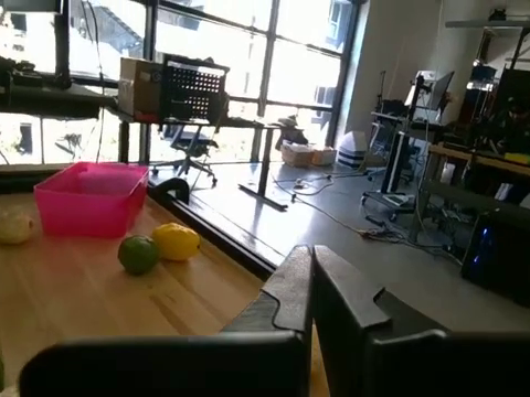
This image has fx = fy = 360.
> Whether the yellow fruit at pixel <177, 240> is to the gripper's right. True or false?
false
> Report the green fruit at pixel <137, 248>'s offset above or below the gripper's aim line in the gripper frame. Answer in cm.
down 15.3
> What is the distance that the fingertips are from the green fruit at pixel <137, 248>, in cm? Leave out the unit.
37.7
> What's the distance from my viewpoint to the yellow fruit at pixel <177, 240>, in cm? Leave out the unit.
47.0
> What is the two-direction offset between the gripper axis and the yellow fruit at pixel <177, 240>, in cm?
left 15.0 / down 16.0
